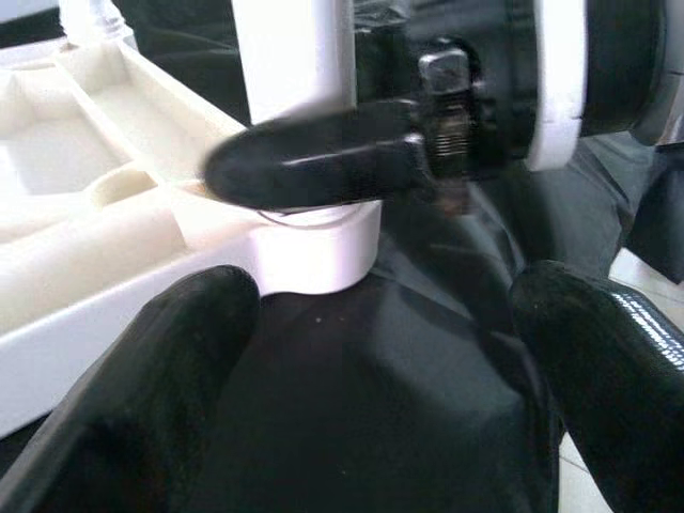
the point at (461, 29) observed depth: 98mm.
depth order the point at (527, 137) vs the point at (243, 197) - farther: The point at (243, 197).
true distance the point at (461, 29) to the point at (577, 242): 150mm.
the point at (577, 242) depth estimate: 211mm.
closer to viewer the point at (584, 341) vs the point at (392, 304): The point at (584, 341).
